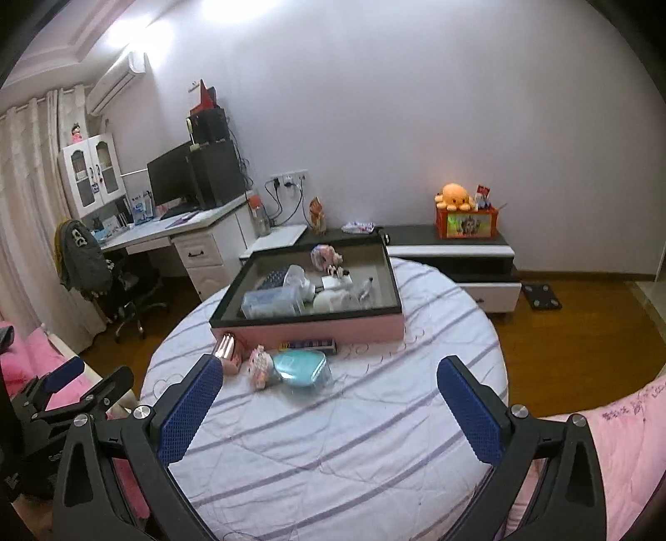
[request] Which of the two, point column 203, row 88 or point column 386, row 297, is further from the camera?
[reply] point column 203, row 88
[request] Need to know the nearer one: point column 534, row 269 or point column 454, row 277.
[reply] point column 454, row 277
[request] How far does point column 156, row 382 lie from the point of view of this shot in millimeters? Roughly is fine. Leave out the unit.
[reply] 329
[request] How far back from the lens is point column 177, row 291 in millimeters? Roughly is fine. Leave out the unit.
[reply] 2102
